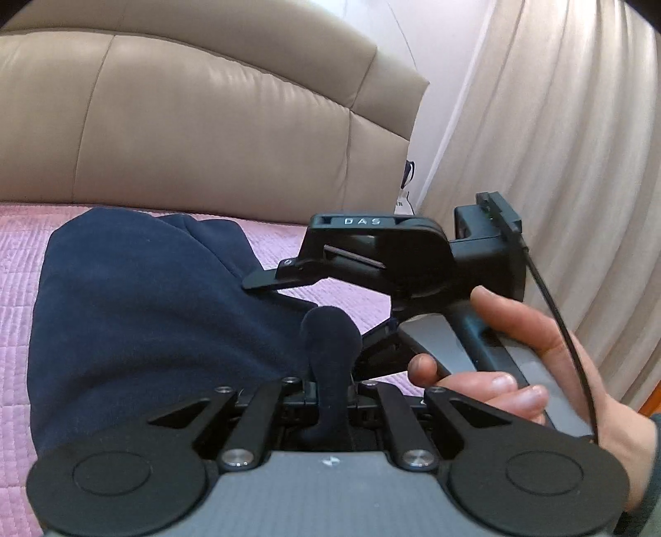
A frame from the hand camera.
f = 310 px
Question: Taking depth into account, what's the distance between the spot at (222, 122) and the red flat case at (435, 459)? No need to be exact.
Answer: can't see any red flat case

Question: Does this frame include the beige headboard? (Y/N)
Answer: Y

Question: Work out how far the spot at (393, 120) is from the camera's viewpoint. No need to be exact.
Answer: ~83 centimeters

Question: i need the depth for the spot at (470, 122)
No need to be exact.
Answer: ~118 centimeters

